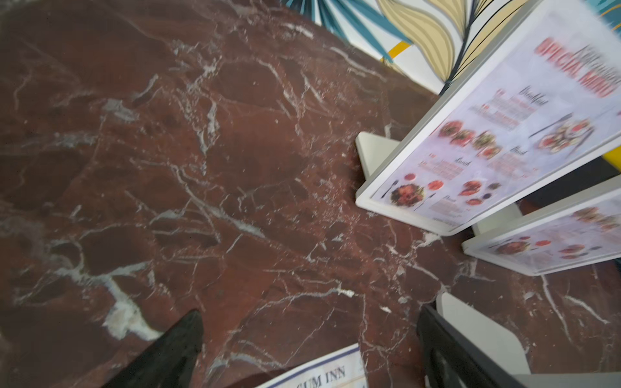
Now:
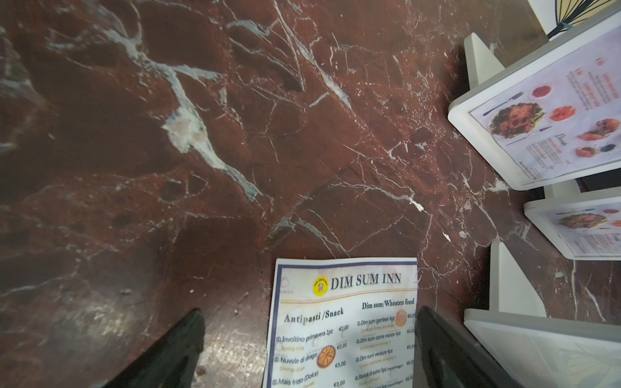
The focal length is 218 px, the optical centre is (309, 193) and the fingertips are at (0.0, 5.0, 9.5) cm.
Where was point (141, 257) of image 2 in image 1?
out of view
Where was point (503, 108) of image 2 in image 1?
[392, 190]
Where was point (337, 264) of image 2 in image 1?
[276, 383]
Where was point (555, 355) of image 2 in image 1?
out of view
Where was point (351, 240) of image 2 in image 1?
[286, 353]
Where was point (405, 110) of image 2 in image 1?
[315, 215]
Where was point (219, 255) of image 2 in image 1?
out of view
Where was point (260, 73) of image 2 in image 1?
[181, 245]
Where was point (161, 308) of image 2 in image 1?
out of view
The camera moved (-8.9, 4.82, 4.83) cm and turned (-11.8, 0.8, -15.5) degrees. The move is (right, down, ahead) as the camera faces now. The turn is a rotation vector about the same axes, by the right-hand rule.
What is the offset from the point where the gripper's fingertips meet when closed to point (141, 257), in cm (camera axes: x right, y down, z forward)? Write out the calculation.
In image 1: out of view, so can't triangulate
Depth by eye ≈ 11.6 cm
Right of the camera ≈ -9.0 cm
Down from the camera ≈ 3.2 cm
From the fingertips = (right, down, depth) - fingertips = (-9.0, 3.2, 11.6) - (0.0, 5.0, 9.5) = (-9.0, -1.8, 2.1) cm
Between the fingers? no
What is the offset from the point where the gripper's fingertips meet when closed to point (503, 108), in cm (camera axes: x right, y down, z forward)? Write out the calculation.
In image 1: (392, 190)
Lens distortion: small
With the camera's turn undone = (392, 190) rotated by (11.8, -0.8, 15.5) degrees = (394, 167)
Parallax in x = 394 - 503 = -109 px
Pixels from centre = 394 - 309 = 85 px
Depth = (focal length · move right - pixels from centre · move ahead) / parallax = (218 · (-8.9) - 85 · 4.83) / (-109) = (-1940.2 - 410.55) / (-109) = -2350.75 / (-109) = 21.6 cm
Right of the camera ≈ 19.3 cm
Down from the camera ≈ -8.0 cm
From the fingertips = (right, down, depth) - fingertips = (19.3, -8.0, 21.6) - (0.0, 5.0, 9.5) = (19.3, -13.0, 12.1) cm
Between the fingers? no
